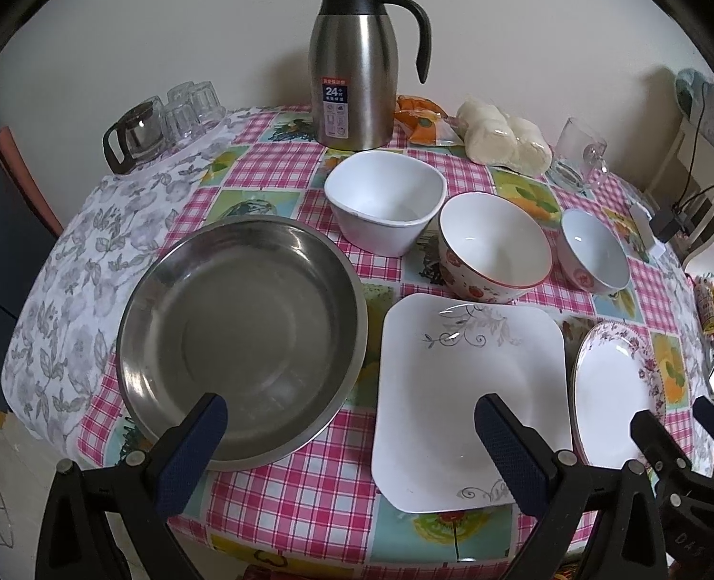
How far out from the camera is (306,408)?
0.691 feet

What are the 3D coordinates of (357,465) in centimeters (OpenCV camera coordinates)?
(0.1, 12.9, 18.9)

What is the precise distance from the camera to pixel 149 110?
367mm

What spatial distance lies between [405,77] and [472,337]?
19.68 inches

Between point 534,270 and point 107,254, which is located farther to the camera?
point 107,254

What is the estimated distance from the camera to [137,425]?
0.542 ft

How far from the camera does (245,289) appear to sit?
0.27m

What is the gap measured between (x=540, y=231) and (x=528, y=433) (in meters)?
0.23

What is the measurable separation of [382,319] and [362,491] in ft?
0.47

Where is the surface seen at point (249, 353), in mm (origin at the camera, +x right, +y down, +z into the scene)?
(-93, 54, 237)

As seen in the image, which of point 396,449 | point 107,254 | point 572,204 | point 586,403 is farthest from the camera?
point 572,204

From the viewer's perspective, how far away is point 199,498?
157mm

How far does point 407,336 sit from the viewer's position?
0.22 meters

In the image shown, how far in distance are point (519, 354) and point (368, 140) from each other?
1.137ft

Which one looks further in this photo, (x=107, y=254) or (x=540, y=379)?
(x=107, y=254)

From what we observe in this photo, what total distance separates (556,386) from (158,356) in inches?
14.40

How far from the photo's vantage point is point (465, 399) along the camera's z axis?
21.2 cm

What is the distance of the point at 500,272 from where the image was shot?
280 millimetres

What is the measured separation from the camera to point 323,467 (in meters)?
0.19

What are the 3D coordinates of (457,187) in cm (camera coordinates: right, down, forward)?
(13.4, -13.8, 35.6)

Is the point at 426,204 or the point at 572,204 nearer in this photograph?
the point at 426,204

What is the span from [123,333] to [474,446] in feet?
1.06

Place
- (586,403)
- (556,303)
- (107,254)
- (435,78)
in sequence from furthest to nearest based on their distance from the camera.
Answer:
(435,78), (107,254), (556,303), (586,403)
